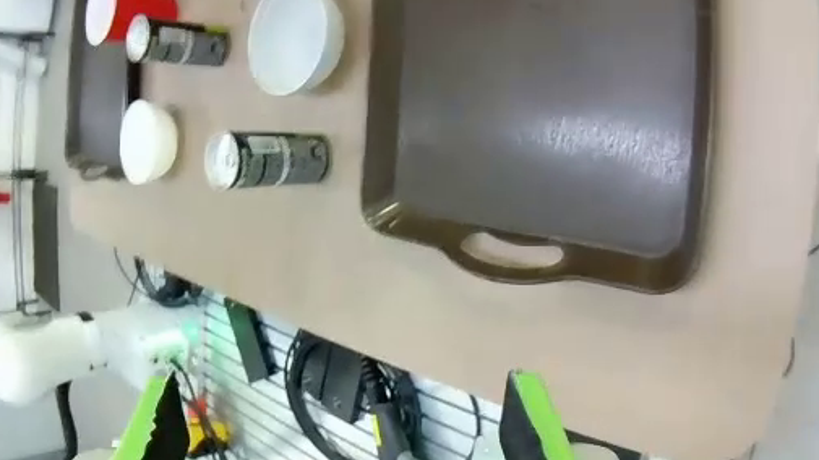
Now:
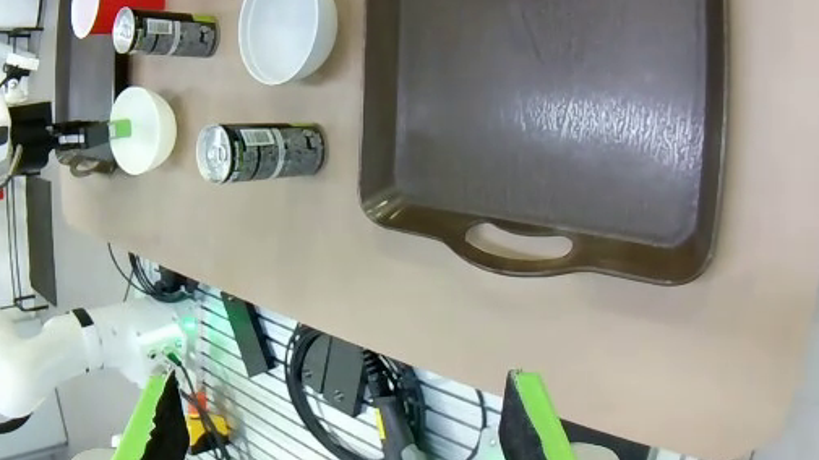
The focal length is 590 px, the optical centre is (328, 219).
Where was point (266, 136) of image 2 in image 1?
[273, 145]
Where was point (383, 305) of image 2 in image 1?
[381, 311]
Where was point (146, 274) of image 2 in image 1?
[151, 279]
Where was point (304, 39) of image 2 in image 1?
[311, 52]
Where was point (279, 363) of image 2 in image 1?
[279, 370]
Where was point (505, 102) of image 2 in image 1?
[502, 117]
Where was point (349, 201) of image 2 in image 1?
[351, 209]
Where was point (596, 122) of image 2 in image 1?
[587, 136]
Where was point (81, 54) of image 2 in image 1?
[94, 60]
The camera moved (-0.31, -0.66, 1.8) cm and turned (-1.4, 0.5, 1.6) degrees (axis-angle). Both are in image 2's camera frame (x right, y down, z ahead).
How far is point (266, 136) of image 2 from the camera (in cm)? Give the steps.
Same point in image 1: (273, 145)
Lens distortion: small
Corrected for the turn = (273, 145) rotated by (1.4, -0.5, -1.6) degrees = (265, 132)
Parallax in y = 132 - 136 = -4 px, too small to triangulate
Depth by eye ~ 50.6 cm
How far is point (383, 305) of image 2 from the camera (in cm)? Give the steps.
Same point in image 1: (381, 311)
Lens distortion: small
Corrected for the turn = (381, 311) rotated by (1.4, -0.5, -1.6) degrees = (378, 295)
Parallax in y = 295 - 305 = -10 px
Pixels from centre = 295 - 219 = 76 px
Depth = (focal length * move down - pixels from centre * move ahead) / parallax = (590 * (-0.66) - 76 * 1.8) / (-10) = (-389.4 - 136.8) / (-10) = -526.2 / (-10) = 52.6 cm
